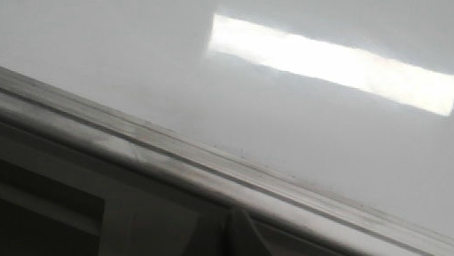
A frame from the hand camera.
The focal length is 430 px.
As seen in the photo, from the gripper the board at <116, 11> is off to the left.
Side of the gripper the rail at <160, 148> is on (as seen in the image): left
The vertical direction in the picture that takes the rail at <160, 148> to the board at <116, 11> is up.
